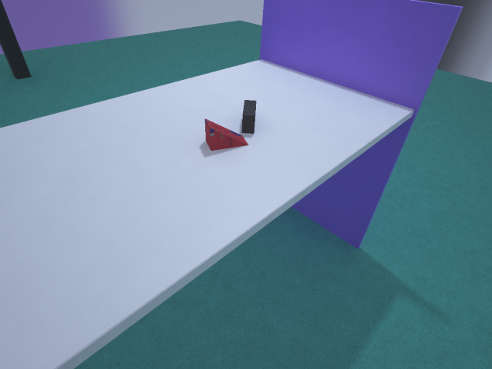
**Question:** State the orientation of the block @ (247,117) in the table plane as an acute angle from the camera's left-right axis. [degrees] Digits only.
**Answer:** 87

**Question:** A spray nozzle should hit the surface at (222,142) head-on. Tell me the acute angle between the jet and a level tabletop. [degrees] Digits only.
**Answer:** 0

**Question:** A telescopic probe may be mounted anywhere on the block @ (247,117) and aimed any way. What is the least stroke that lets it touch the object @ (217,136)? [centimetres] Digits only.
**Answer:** 1.6

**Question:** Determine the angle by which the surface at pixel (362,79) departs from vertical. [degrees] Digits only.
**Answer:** 0

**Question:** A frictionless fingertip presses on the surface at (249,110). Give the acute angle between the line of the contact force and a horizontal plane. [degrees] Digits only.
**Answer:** 90

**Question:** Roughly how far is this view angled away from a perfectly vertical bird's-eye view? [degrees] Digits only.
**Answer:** 52

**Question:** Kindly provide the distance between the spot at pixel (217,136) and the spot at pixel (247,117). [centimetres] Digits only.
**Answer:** 13.1

